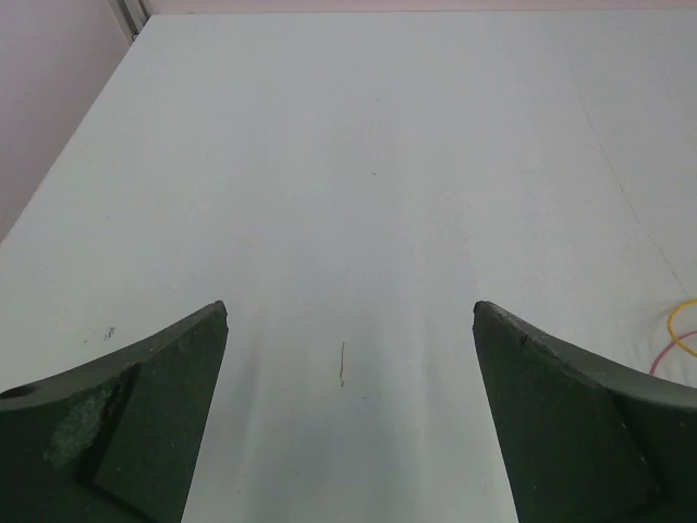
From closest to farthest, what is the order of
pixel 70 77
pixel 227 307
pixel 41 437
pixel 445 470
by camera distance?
pixel 41 437 < pixel 445 470 < pixel 227 307 < pixel 70 77

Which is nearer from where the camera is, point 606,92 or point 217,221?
point 217,221

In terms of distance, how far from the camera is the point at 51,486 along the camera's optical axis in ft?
0.216

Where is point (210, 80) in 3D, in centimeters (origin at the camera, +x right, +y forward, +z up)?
(-13.1, 39.0, 17.1)

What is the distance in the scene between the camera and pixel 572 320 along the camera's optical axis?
0.789 ft

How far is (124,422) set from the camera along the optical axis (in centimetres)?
8.5

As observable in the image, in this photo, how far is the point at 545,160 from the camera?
0.314m

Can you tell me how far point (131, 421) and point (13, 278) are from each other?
253 mm

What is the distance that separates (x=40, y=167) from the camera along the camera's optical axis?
1.147 feet

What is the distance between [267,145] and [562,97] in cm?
25.1

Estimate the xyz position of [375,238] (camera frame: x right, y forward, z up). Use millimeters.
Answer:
(15, 279, 18)

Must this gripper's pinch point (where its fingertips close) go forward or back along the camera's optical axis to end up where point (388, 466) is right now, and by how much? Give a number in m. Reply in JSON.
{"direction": "forward", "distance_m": 0.052}

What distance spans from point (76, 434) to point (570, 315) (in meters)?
0.243

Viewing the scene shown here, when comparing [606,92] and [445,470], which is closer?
[445,470]

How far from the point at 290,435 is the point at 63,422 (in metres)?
0.156

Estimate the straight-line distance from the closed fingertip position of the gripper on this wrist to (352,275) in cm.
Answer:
11.4

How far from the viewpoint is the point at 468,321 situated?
0.243 m

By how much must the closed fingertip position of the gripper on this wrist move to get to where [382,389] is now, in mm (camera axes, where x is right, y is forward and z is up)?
(18, 73, -47)

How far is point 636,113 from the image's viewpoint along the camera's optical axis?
0.342 m

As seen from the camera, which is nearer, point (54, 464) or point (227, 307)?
point (54, 464)

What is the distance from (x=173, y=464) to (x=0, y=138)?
13.68 inches

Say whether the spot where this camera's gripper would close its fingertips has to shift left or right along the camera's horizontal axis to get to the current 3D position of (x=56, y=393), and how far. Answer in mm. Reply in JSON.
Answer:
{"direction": "left", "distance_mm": 51}

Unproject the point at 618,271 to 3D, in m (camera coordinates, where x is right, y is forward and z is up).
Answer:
(0.163, 0.258, -0.004)

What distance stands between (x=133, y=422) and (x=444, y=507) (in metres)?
0.155

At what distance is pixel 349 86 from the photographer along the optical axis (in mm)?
376

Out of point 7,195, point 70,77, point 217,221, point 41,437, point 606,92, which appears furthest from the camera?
point 70,77

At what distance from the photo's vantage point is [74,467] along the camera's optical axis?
7.0cm
